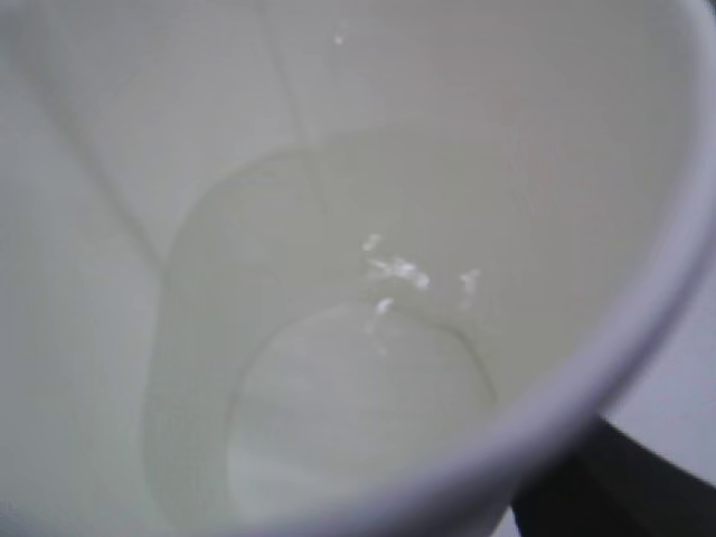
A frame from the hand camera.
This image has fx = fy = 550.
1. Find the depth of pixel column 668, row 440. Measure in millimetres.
~266 millimetres
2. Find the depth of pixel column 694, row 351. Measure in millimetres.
~295 millimetres
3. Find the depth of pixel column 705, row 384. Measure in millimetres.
~281 millimetres
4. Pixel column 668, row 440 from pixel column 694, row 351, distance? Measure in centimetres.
~5.5 centimetres
